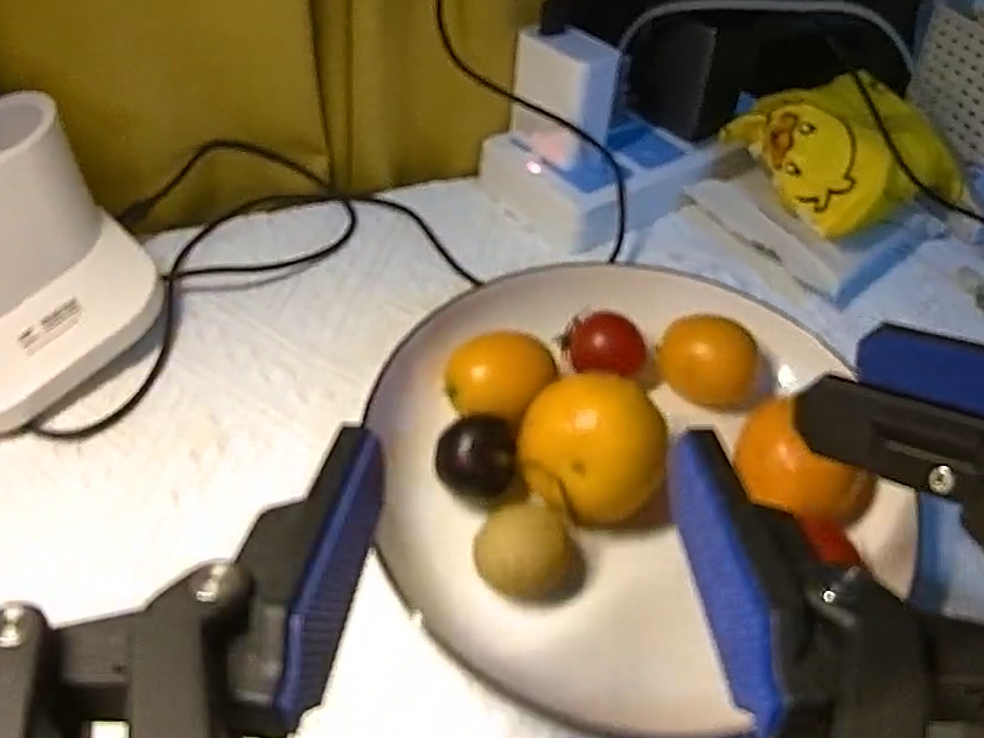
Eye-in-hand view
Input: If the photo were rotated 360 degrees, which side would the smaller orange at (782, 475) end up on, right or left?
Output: Right
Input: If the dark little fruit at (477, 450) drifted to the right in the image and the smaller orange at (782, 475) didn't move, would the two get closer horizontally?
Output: Yes
